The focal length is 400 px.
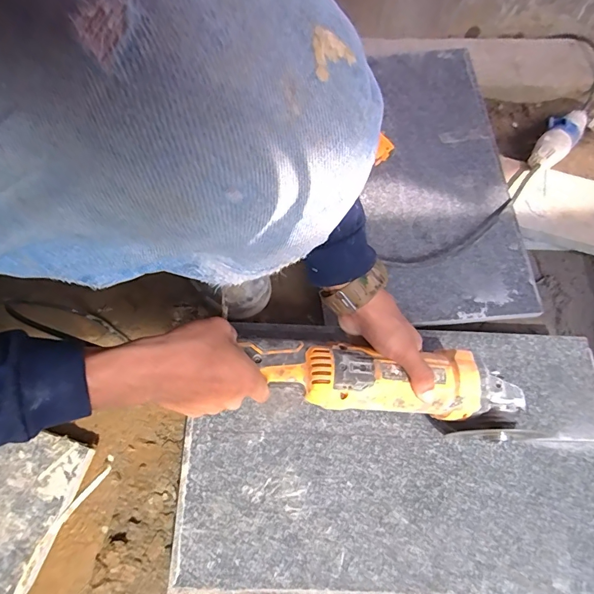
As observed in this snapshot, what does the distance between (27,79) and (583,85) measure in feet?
3.02

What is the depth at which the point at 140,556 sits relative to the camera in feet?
1.37

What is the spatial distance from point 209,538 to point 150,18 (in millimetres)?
442

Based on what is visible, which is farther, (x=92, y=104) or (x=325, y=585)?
(x=325, y=585)

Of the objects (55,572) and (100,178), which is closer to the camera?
(100,178)

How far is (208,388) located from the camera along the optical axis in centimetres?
33.2

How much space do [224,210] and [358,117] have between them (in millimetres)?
57

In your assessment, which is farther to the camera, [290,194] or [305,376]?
[305,376]

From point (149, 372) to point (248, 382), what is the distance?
8.8cm

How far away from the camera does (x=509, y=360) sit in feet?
1.63

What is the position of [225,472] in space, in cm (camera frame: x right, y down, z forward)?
(-7.9, 19.6, 42.9)

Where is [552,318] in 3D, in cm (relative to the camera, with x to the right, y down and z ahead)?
(36.9, 3.4, 58.0)

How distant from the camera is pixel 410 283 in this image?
0.55 m

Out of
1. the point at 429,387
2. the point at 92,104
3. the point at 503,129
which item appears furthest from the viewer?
the point at 503,129

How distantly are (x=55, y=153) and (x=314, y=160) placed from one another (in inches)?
3.10

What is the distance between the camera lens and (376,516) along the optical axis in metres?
0.42

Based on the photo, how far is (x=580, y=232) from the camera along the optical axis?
59.6 centimetres

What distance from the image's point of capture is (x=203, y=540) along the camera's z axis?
1.307 ft

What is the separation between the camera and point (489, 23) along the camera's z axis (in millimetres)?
1053

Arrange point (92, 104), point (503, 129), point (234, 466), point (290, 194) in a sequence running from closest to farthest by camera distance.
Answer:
point (92, 104) < point (290, 194) < point (234, 466) < point (503, 129)

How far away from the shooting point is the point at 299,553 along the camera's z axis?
1.306 ft

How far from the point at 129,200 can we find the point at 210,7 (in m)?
0.05

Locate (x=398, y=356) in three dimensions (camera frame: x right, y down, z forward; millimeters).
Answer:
(99, 59, 387)
